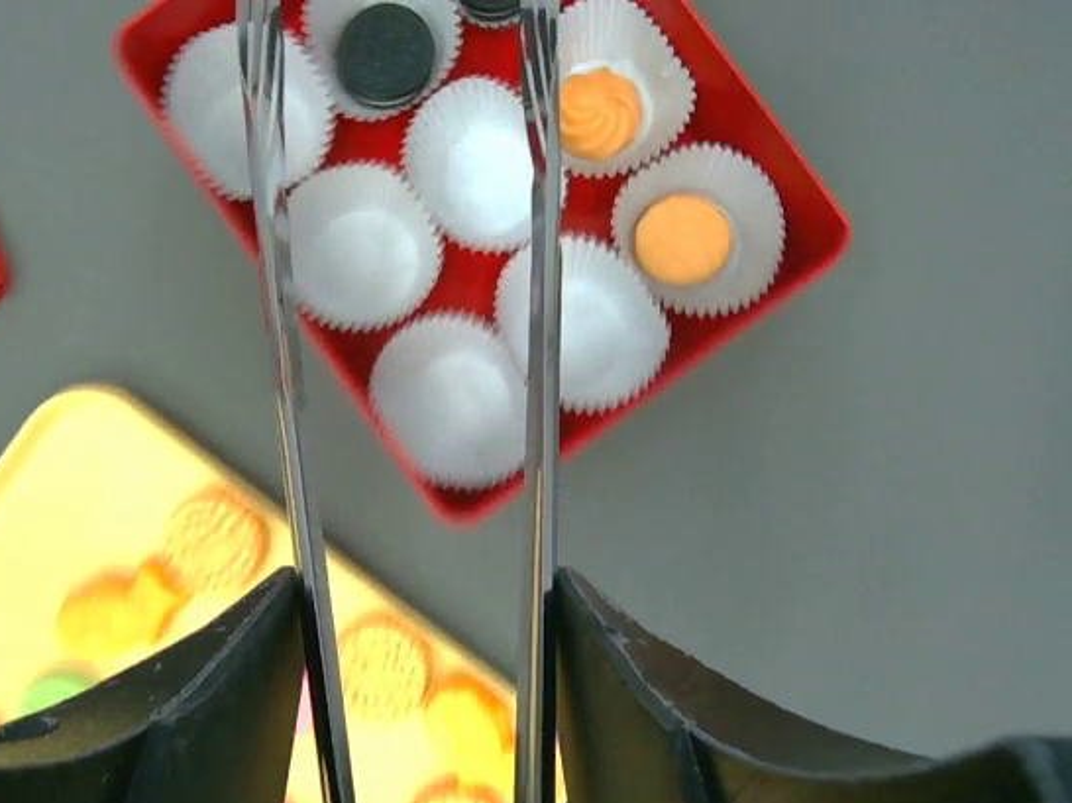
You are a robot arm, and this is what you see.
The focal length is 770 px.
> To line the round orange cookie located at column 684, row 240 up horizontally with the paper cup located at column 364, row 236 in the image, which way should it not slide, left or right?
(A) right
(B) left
A
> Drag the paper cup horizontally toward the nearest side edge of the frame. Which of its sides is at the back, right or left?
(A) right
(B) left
A
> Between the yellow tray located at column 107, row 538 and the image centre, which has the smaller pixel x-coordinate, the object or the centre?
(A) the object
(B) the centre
A
